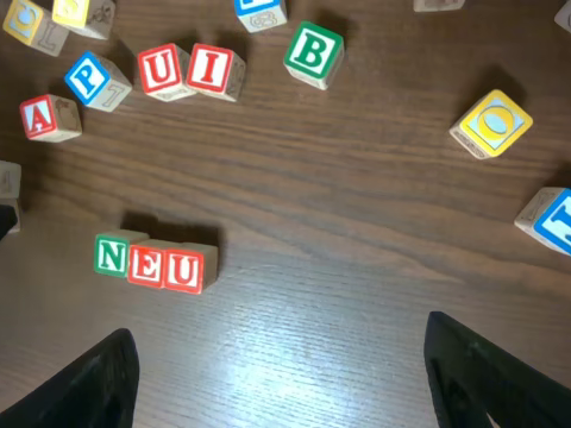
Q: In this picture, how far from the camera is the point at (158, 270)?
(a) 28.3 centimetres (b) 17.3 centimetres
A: (a) 28.3 centimetres
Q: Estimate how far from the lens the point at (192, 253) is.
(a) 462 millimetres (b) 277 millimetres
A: (b) 277 millimetres
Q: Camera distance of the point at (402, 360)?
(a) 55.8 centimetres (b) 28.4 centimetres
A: (b) 28.4 centimetres
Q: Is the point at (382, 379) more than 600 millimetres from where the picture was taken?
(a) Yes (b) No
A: (b) No
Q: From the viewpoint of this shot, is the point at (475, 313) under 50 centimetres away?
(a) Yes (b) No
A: (a) Yes
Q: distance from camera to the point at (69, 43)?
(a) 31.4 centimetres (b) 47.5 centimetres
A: (a) 31.4 centimetres
